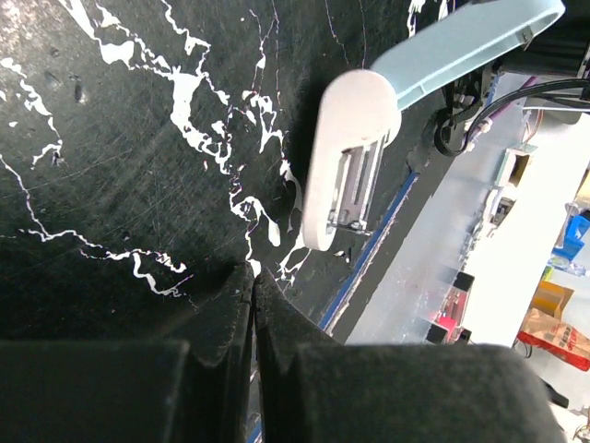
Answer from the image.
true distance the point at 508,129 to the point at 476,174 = 13.4 cm
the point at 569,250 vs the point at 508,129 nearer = the point at 508,129
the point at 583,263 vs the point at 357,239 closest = the point at 357,239
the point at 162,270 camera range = 11.4 cm
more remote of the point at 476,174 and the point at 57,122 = the point at 476,174
